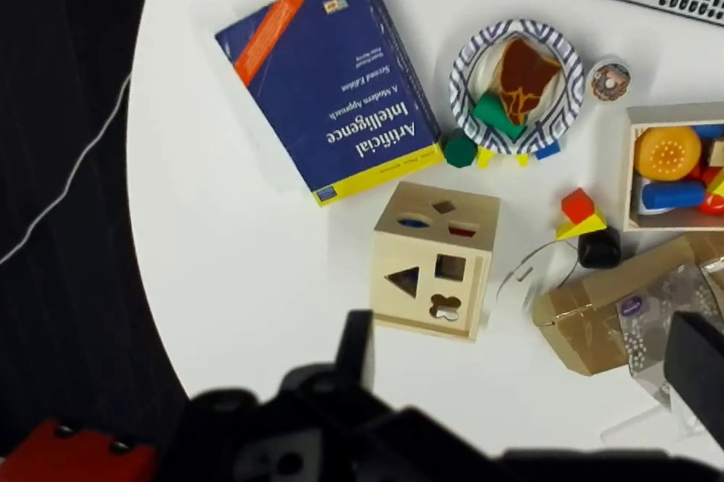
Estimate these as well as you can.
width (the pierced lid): 14.3 cm
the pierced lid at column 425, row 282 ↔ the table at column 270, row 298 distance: 34.3 cm
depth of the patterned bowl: 59.8 cm
